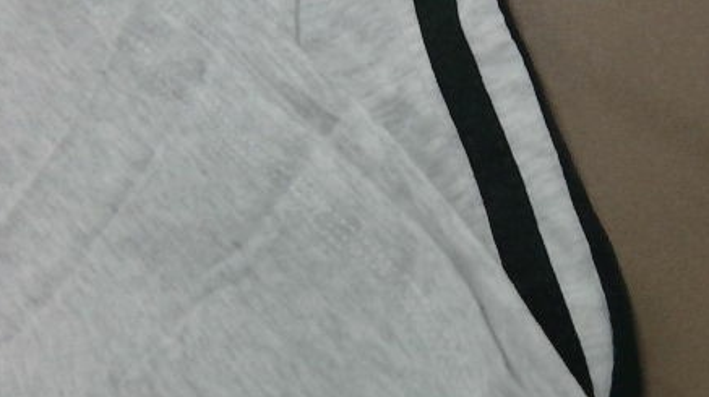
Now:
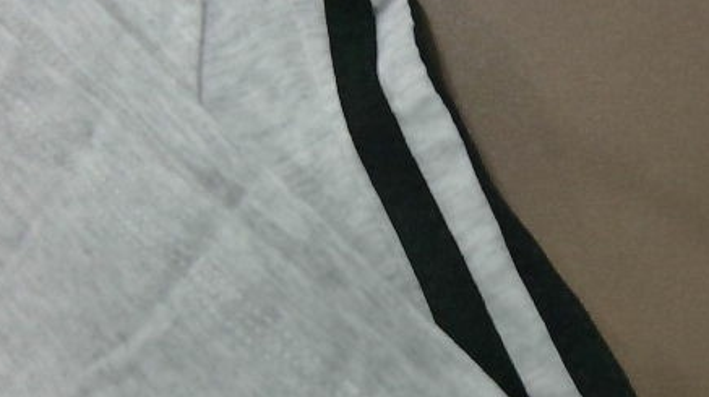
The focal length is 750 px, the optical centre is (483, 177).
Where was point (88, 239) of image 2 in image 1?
[205, 161]
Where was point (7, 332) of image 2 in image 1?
[139, 240]
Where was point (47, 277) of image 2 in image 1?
[172, 194]
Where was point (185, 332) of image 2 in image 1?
[290, 241]
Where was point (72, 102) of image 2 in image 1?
[186, 43]
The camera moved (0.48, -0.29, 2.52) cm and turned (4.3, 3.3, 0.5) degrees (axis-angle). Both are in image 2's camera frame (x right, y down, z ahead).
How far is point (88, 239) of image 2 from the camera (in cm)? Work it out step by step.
Same point in image 1: (205, 161)
Lens distortion: small
Corrected for the turn = (205, 161) rotated by (-4.3, -3.3, -0.5) degrees = (154, 220)
Disparity in x = 154 - 88 = 66 px
Pixels from centre = 154 - 483 = -329 px
Depth = (focal length * move right - pixels from centre * move ahead) / disparity = (750 * 0.48 - (-329) * 2.52) / 66 = (360 - (-829.08)) / 66 = 1189.08 / 66 = 18.0 cm
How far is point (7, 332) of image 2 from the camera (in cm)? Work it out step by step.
Same point in image 1: (139, 240)
Lens distortion: small
Corrected for the turn = (139, 240) rotated by (-4.3, -3.3, -0.5) degrees = (82, 303)
Disparity in x = 82 - 7 = 75 px
Pixels from centre = 82 - 483 = -401 px
Depth = (focal length * move right - pixels from centre * move ahead) / disparity = (750 * 0.48 - (-401) * 2.52) / 75 = (360 - (-1010.52)) / 75 = 1370.52 / 75 = 18.3 cm
